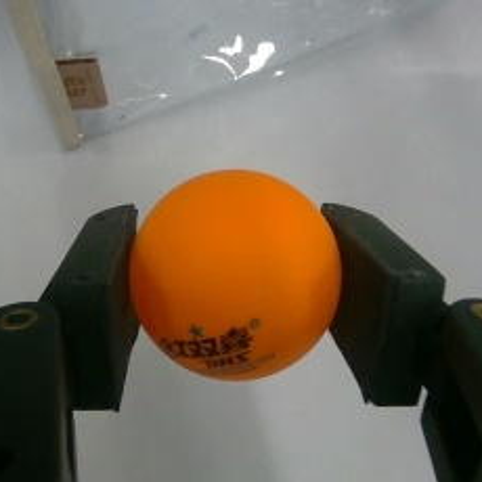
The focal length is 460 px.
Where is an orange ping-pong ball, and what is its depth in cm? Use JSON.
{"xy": [235, 275], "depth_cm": 8.2}
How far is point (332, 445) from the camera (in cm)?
20.4
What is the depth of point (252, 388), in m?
0.212
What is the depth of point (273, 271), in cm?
8.3
